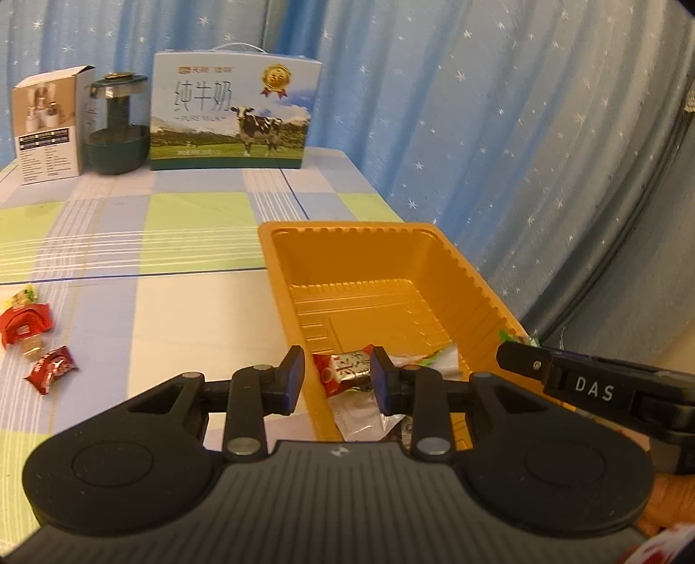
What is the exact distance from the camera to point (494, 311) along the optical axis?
0.29 m

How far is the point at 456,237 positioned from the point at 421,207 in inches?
9.19

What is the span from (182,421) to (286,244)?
0.26 m

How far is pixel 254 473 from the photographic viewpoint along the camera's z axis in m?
0.05

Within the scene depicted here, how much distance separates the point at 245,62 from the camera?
0.41 meters

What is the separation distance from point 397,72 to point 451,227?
1.678ft

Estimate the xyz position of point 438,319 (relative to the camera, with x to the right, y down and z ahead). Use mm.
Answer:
(111, 50, 351)

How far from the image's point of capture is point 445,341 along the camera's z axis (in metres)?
0.33

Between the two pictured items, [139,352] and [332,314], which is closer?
[139,352]

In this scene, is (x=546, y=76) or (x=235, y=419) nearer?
(x=235, y=419)

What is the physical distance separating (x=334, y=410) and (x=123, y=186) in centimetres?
45.0

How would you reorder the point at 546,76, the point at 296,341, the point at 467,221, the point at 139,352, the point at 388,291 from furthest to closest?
1. the point at 467,221
2. the point at 546,76
3. the point at 388,291
4. the point at 139,352
5. the point at 296,341

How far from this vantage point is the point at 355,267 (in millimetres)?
358

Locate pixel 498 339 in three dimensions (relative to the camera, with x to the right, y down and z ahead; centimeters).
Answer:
(15.3, 6.3, 28.1)

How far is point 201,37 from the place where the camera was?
1.895 ft

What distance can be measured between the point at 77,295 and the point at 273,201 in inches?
11.81

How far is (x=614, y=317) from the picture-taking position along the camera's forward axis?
76.7 cm

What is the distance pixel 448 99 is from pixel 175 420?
816mm

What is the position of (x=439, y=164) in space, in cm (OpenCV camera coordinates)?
(25.8, -28.5, 77.7)

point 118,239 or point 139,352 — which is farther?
point 118,239

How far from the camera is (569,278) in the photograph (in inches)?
40.12

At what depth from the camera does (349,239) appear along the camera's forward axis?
34.0cm

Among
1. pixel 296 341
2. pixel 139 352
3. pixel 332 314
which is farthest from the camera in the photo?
pixel 332 314
